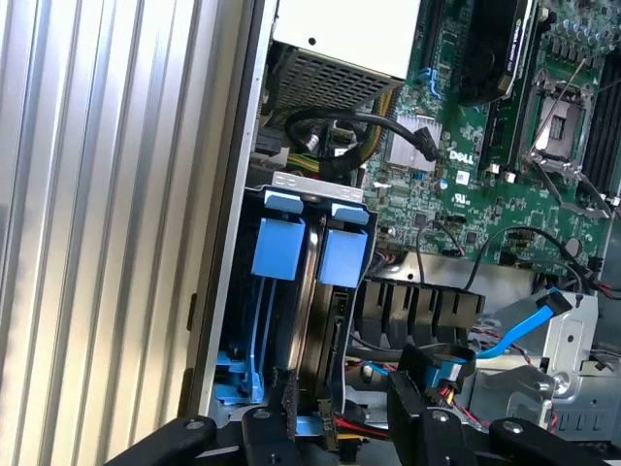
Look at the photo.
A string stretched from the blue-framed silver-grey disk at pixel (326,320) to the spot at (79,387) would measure 9.5 in.
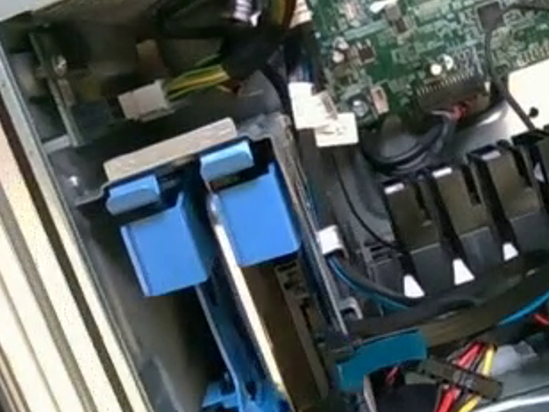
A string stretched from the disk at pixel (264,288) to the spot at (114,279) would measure 2.0 in.
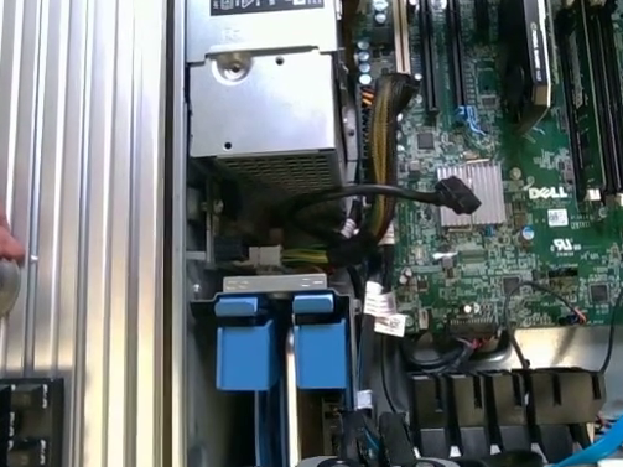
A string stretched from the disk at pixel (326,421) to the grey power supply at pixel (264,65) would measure 6.1 in.
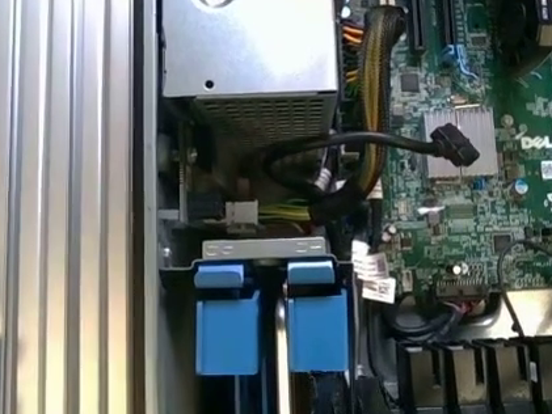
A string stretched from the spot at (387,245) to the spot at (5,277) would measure 10.0 in.
